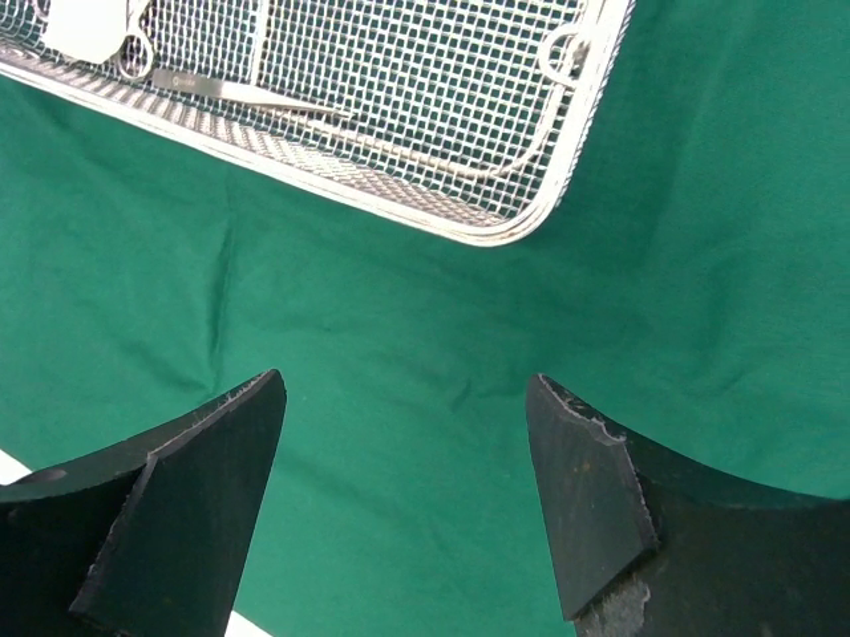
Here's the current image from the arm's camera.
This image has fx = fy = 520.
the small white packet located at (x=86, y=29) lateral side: left
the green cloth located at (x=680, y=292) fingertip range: 5.5 inches
